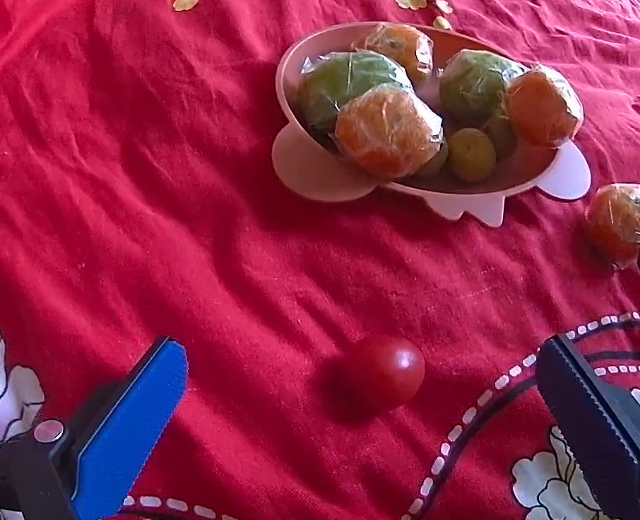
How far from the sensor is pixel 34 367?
0.126 meters

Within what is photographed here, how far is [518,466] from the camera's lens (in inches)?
5.52

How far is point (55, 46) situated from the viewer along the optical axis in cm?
21.5

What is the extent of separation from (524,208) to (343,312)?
4.14 inches

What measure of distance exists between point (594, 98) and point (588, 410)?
25.2cm

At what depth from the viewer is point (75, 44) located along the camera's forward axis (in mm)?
216

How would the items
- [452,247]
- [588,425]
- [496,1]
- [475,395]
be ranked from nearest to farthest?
[588,425] → [475,395] → [452,247] → [496,1]

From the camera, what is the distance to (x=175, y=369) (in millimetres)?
109

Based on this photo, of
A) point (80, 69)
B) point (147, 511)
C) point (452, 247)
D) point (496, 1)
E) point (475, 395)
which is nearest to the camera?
point (147, 511)

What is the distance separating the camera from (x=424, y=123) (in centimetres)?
16.1

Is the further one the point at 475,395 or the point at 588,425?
the point at 475,395

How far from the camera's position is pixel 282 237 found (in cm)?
17.3

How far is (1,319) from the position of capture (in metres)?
0.132

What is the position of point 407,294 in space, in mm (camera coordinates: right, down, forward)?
(34, 14, 168)

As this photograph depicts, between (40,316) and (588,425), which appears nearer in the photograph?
(588,425)

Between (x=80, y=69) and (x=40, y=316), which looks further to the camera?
(x=80, y=69)

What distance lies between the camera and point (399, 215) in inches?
7.13

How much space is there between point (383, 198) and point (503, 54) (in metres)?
0.139

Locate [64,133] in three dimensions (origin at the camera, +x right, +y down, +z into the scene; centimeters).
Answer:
(-13.1, -6.0, 18.6)

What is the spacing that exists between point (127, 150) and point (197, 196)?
0.048m

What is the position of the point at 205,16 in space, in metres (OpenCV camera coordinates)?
(-0.073, -0.146, 0.229)

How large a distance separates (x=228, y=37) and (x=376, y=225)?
14.1cm

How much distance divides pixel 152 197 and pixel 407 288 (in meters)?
0.112
